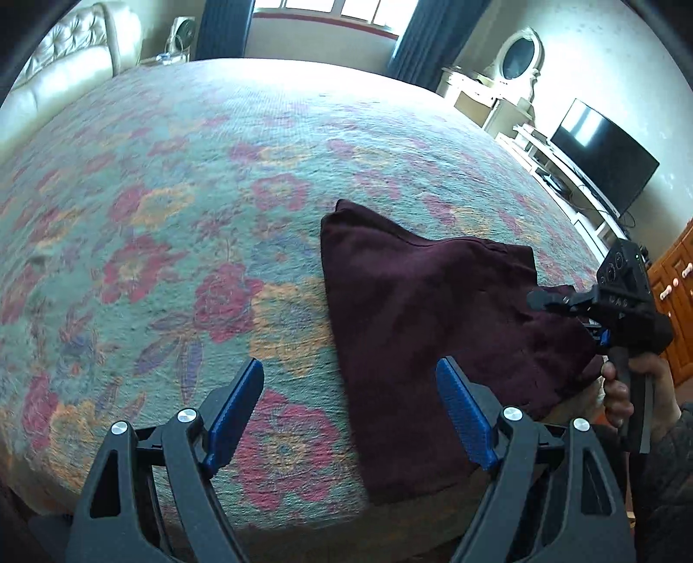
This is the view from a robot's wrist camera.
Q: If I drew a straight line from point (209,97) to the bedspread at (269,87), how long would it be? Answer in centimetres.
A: 17.8
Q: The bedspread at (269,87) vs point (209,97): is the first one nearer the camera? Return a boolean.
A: false
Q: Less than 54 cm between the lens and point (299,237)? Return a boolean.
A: true
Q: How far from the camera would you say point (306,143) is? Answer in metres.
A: 0.357
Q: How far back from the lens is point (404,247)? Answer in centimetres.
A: 23.7
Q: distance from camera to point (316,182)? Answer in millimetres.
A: 297
